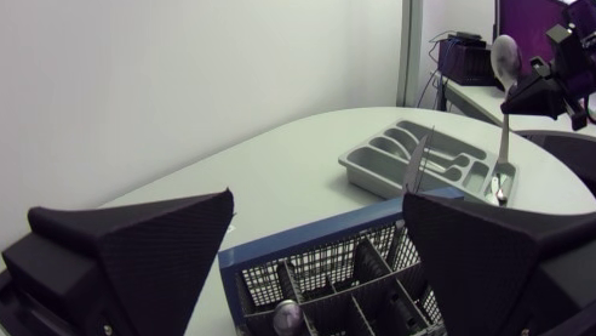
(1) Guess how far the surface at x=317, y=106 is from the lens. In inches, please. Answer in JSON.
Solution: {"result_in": 38}
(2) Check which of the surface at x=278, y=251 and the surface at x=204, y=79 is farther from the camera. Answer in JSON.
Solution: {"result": "surface at x=204, y=79"}
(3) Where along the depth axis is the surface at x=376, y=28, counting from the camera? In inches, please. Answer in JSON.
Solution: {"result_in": 41}
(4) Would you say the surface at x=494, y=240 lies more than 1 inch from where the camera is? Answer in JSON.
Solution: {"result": true}
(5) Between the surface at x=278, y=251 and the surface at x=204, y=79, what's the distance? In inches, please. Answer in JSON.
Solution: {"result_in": 23}
